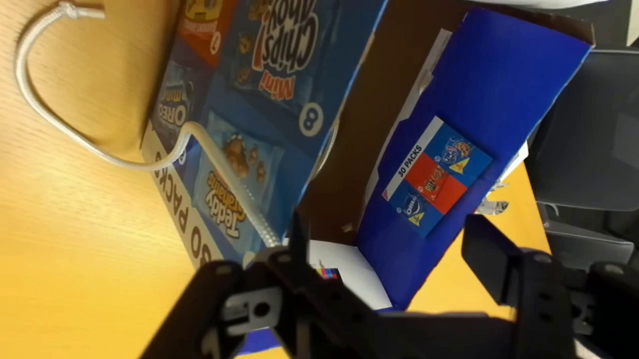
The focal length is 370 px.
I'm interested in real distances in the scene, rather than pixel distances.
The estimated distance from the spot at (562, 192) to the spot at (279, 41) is 1.083 m.
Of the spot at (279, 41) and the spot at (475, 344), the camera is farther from the spot at (279, 41).
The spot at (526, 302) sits 0.091 m from the camera.
